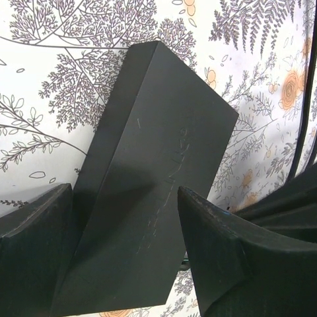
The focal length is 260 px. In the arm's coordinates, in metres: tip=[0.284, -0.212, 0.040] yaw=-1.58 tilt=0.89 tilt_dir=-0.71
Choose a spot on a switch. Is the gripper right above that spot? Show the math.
Switch: pixel (151, 146)
Where the gripper would land: (123, 192)
Error right in the picture ≈ 0.017 m
Error up in the picture ≈ 0.025 m
Picture right, in the arm's axes = (cos(yaw), sin(yaw)) = (cos(-1.58), sin(-1.58)) = (-0.009, -1.000)
Picture up, in the arm's axes = (-sin(yaw), cos(yaw)) = (1.000, -0.009)
Move = error right × picture right + error up × picture up = 0.017 × (-0.009, -1.000) + 0.025 × (1.000, -0.009) = (0.025, -0.017) m
New position = tip + move = (0.284, -0.212) + (0.025, -0.017) = (0.309, -0.229) m
Length of the move = √(0.025² + (-0.017)²) = 0.030 m
Lined up (within 0.02 m)? 0.030 ≥ 0.02, so no
